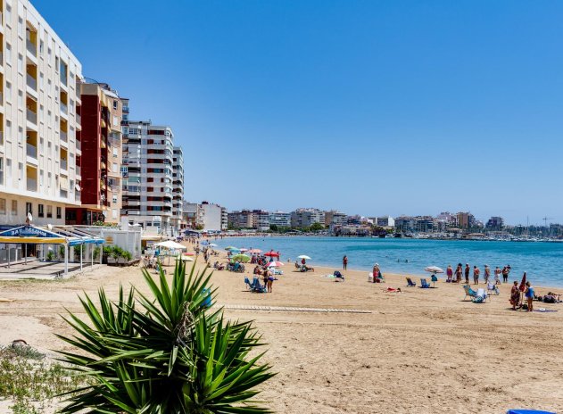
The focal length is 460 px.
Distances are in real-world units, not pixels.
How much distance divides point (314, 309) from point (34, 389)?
13763 mm

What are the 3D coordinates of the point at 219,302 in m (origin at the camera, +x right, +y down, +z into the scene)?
(-2.86, 4.46, 21.27)

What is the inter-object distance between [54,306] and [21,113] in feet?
63.9

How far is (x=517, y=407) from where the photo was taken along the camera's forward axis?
30.6ft

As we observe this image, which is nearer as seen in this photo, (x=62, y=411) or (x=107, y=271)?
(x=62, y=411)

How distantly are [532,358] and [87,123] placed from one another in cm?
4510

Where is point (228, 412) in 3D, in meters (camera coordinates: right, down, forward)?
(-0.56, 2.18, 4.84)

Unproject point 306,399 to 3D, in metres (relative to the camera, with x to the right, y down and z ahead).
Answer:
(0.52, 3.97, 9.45)

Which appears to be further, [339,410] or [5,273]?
[5,273]

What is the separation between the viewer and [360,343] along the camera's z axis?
46.6ft

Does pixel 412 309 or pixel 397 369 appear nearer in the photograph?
pixel 397 369

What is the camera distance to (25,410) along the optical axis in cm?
668

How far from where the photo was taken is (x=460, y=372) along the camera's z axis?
1152 centimetres

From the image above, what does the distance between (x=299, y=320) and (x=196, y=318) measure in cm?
1263

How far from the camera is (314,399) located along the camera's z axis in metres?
9.47

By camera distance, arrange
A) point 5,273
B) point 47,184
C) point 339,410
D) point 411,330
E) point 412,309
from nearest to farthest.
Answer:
point 339,410, point 411,330, point 412,309, point 5,273, point 47,184

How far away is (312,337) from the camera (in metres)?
14.7

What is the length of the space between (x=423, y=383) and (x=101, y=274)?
2365 centimetres

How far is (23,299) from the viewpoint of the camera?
18.4m

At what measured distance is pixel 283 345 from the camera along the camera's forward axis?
44.7 feet

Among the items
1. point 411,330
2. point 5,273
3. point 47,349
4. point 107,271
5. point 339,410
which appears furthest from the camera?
point 107,271

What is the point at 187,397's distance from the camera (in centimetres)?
466

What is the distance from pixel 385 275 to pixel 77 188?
3115 centimetres
